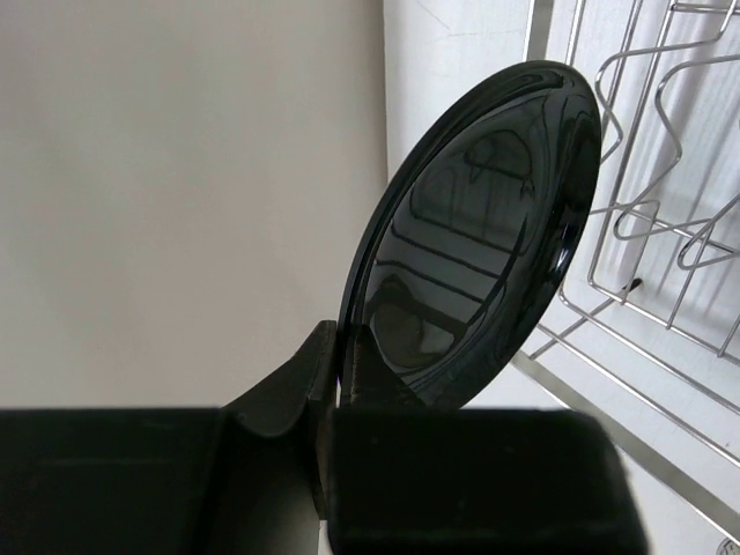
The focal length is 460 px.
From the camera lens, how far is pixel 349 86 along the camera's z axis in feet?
1.566

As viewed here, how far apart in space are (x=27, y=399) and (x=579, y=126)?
1.745 feet

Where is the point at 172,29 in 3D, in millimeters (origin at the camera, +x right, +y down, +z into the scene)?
(-156, -208, 371)

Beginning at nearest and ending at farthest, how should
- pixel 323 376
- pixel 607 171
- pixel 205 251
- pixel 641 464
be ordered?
1. pixel 323 376
2. pixel 641 464
3. pixel 607 171
4. pixel 205 251

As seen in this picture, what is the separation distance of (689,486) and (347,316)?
0.658ft

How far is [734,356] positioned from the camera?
0.277 m

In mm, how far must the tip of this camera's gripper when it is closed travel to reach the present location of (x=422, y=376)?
53

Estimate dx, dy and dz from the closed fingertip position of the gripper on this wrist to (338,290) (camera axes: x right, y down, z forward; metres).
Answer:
(-0.025, -0.005, 0.458)

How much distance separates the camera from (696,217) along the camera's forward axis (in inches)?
10.52

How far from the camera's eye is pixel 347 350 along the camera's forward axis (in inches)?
5.12

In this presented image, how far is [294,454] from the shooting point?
0.063 m

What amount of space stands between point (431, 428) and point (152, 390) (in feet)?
1.840

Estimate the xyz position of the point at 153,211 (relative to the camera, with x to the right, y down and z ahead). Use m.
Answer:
(-0.198, -0.067, 0.430)

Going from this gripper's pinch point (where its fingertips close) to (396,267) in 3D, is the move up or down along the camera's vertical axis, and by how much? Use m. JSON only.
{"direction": "up", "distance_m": 0.022}

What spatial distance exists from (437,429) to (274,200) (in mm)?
482

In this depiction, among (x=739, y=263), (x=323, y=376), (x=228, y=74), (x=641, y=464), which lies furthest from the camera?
(x=228, y=74)

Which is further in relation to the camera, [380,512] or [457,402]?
[457,402]

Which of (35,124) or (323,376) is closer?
(323,376)

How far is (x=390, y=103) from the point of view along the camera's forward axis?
48.8 centimetres

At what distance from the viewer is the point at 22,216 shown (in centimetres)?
37.5

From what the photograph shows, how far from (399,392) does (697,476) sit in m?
0.360

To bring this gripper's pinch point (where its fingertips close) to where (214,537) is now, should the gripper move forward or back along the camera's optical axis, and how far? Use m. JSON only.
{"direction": "back", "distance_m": 0.107}

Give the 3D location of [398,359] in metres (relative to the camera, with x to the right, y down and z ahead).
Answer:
(0.015, 0.030, 0.178)

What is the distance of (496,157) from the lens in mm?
160

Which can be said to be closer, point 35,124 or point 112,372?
point 35,124

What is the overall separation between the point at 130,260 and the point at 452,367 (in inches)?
14.35

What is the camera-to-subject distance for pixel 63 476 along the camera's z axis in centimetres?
3.1
